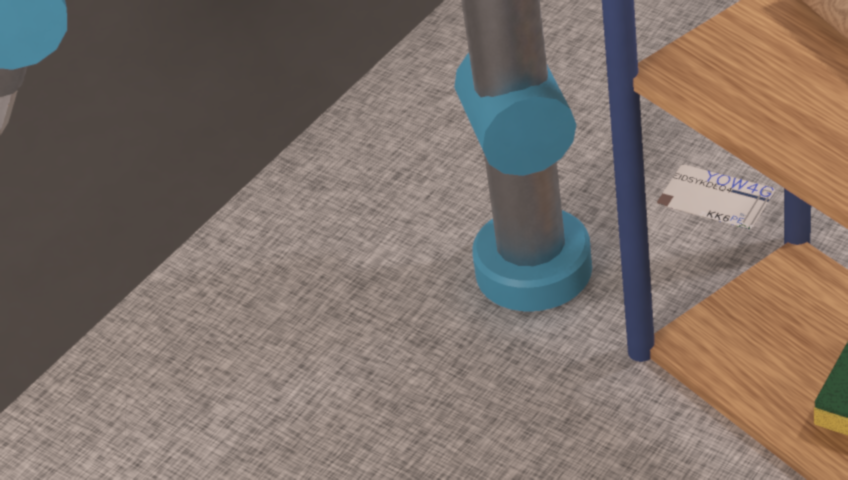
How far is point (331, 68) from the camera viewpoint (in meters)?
2.84

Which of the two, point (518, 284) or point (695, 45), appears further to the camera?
point (518, 284)

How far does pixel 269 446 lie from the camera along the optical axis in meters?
1.46

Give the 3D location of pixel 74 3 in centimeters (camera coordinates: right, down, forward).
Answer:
(-56.1, -38.0, 304.7)

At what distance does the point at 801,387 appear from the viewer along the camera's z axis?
1.42m

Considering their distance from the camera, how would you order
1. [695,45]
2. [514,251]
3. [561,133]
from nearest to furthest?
[695,45], [561,133], [514,251]

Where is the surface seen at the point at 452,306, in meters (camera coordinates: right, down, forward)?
(0.023, 0.054, 1.544)

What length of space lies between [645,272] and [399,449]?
0.23m

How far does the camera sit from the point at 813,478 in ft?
4.47

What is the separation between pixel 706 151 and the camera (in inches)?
64.70

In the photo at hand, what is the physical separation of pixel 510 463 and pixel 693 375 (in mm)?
157

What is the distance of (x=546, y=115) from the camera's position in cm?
140.2

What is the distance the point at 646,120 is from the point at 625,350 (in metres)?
0.28

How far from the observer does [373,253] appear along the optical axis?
1.60 metres

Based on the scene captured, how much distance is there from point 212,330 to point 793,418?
477 millimetres

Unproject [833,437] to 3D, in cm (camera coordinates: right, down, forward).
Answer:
(29.8, 14.4, 138.3)

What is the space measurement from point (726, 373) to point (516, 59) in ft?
0.95

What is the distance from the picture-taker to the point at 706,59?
4.238 feet

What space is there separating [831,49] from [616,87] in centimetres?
14.7

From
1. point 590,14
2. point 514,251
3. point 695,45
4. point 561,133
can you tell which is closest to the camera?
point 695,45

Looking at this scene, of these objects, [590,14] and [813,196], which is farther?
[590,14]

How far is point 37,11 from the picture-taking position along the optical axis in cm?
120.8

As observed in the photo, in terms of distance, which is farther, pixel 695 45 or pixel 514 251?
pixel 514 251
